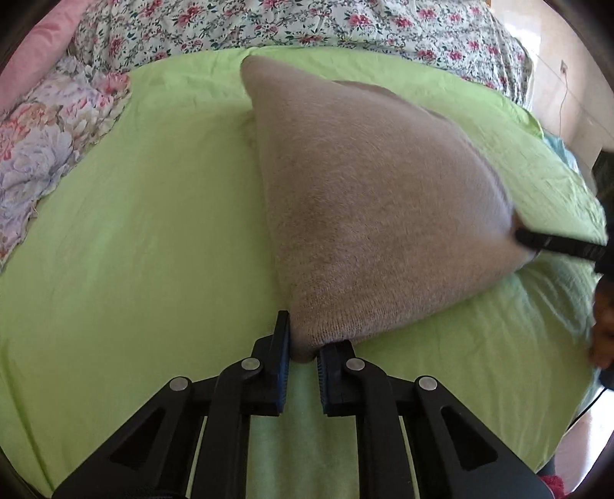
Input: The beige knitted garment at 376,214 — depth, in inches? Round it. Answer in JSON.
Output: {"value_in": 4}
Input: Could you estimate how far point 500,298 is from the camera, in inches? Round it. Answer in JSON.
Output: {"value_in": 5}
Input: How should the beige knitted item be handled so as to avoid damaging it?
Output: Grip gently; avoid stretching the knit.
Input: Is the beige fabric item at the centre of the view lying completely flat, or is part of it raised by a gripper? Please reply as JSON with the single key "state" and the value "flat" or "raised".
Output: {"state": "raised"}
Input: Figure out whether point 301,319 or the green bed sheet at 134,250 is nearer the camera. Answer in JSON.
Output: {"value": "point 301,319"}
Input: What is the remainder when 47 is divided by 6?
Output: The remainder is 5.
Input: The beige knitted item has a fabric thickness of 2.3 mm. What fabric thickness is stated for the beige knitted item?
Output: 2.3 mm
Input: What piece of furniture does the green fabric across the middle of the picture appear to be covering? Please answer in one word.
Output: Bed
